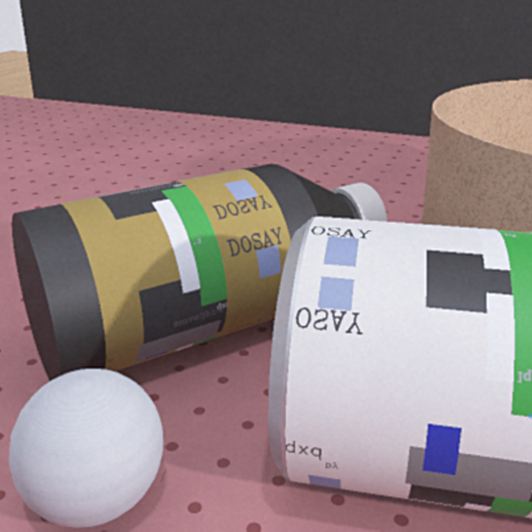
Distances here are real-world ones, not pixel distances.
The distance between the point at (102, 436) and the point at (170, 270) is 6.6cm.
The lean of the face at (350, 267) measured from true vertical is 66°.
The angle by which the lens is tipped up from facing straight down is 63°.
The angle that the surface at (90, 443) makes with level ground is 50°.
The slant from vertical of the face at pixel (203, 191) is 78°.
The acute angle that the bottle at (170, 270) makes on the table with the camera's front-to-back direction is 59°.
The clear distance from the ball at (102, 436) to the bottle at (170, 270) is 1.5cm.
